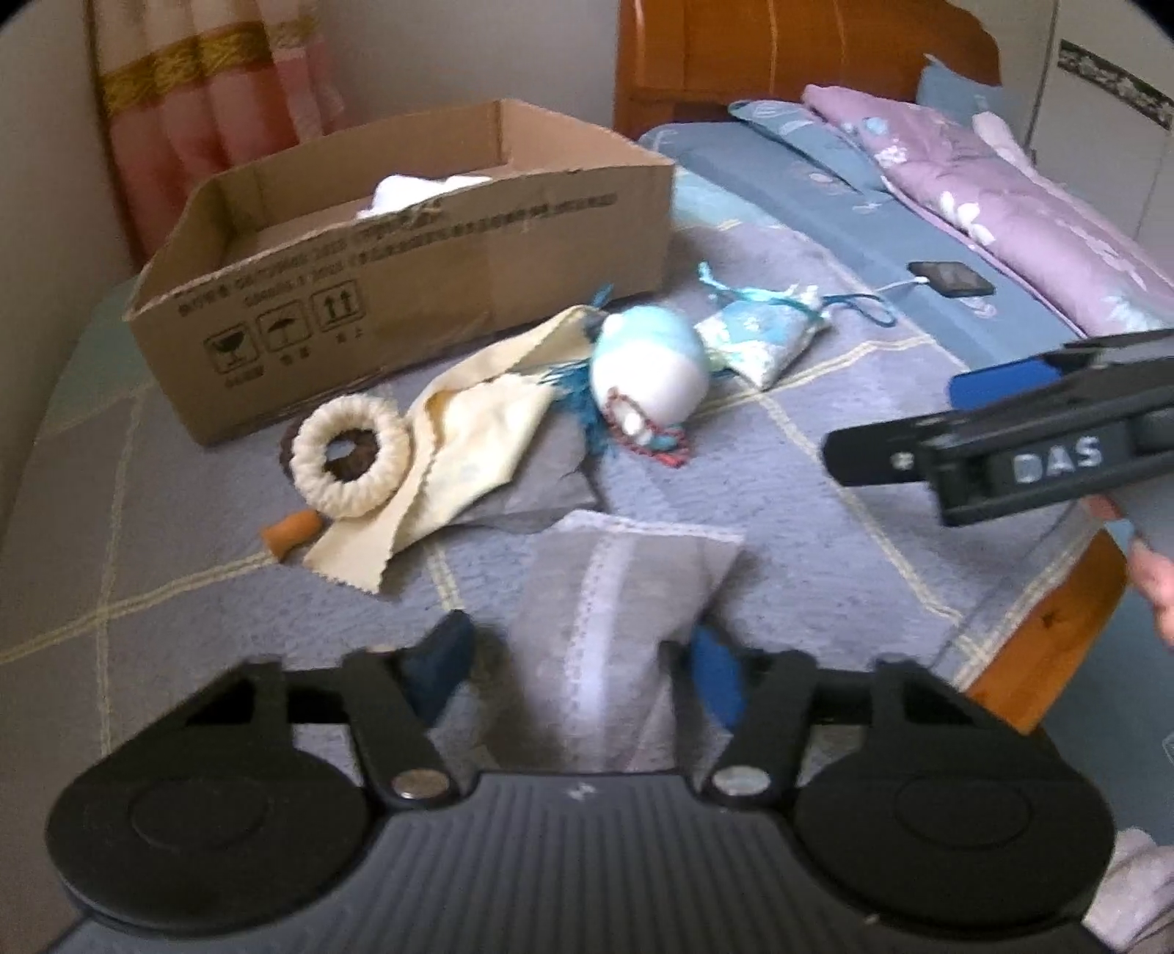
Which half of the photo should I crop off to remove the light drawstring pouch, left or right?
(A) right (B) left
A
If this photo were rotated 180 degrees, would the light drawstring pouch end up right of centre?
(A) no (B) yes
A
Of the left or right border of the picture, which does the cardboard box at <275, 299> sit nearer to?
(A) left (B) right
A
